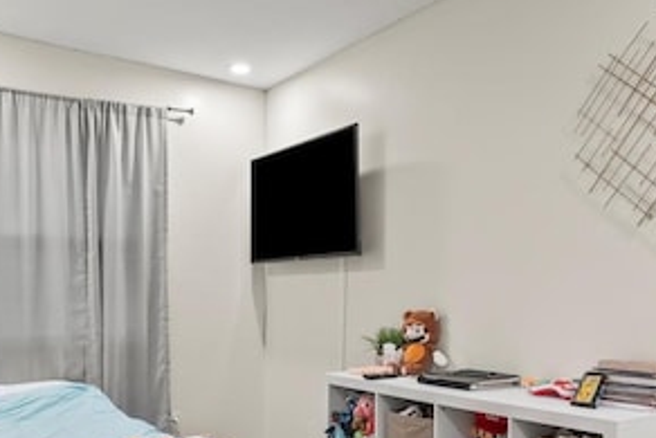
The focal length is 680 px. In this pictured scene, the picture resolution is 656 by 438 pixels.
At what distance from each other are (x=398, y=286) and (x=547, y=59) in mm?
1262

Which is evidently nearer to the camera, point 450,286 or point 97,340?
point 450,286

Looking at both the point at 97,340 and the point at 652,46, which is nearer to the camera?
the point at 652,46

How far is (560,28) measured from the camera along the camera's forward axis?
2.68 metres

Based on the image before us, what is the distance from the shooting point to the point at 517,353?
8.80 feet

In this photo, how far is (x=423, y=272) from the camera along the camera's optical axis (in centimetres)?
322

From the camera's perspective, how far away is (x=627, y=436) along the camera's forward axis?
188cm

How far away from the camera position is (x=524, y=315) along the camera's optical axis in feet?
8.77

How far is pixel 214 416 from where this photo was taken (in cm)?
422

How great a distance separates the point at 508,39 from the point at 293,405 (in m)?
2.45

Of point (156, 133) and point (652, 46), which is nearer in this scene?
point (652, 46)

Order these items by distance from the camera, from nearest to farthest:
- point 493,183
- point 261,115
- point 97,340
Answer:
point 493,183
point 97,340
point 261,115

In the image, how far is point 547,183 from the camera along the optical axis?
2.65 m

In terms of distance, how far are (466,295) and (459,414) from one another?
1.96ft

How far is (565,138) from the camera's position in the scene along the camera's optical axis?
260 cm

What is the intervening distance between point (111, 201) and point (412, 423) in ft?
7.45

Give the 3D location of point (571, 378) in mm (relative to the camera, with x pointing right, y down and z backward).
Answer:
(909, 596, -2446)

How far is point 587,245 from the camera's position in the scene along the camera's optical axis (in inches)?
96.8

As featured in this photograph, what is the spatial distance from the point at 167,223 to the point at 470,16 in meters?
2.15

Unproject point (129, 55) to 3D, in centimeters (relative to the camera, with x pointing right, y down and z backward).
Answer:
(-113, -91, -411)

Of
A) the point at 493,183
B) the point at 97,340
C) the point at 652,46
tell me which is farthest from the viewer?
the point at 97,340

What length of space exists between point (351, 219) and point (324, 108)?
88cm

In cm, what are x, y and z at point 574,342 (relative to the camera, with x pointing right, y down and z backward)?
(92, 46, -246)
